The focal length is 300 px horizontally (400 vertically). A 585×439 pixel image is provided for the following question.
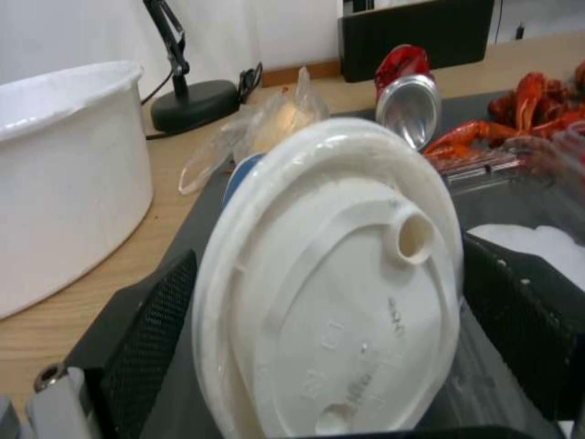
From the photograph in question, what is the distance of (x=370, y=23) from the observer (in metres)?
0.455

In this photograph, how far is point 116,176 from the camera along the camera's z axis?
22.8 cm

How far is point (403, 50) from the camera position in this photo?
13.42 inches

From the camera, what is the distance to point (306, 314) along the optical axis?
2.87 inches

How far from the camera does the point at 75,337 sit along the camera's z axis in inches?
7.17

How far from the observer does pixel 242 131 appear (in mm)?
273

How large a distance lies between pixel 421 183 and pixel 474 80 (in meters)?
0.412

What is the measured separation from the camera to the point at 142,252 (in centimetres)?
23.7

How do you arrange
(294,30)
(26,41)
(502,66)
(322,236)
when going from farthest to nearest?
(26,41) → (294,30) → (502,66) → (322,236)

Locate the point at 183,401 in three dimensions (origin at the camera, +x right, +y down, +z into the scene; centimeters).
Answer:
(-5.0, 6.2, 13.8)

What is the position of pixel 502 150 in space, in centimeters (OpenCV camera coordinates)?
(15.8, -4.1, 22.0)

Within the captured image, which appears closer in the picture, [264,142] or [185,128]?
[264,142]

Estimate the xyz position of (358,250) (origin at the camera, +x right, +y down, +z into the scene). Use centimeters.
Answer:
(1.7, 0.5, 7.4)

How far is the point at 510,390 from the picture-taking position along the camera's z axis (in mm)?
112

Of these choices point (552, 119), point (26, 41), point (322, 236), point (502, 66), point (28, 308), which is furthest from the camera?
point (26, 41)

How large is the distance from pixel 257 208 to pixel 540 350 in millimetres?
74

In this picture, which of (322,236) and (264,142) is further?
(264,142)

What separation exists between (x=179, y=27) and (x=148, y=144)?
15.5cm

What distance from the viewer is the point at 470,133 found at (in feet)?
0.773

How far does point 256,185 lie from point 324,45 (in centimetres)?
53.4

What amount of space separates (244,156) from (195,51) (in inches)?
17.63

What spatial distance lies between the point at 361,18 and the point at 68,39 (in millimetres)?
610

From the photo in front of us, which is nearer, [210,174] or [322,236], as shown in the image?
[322,236]
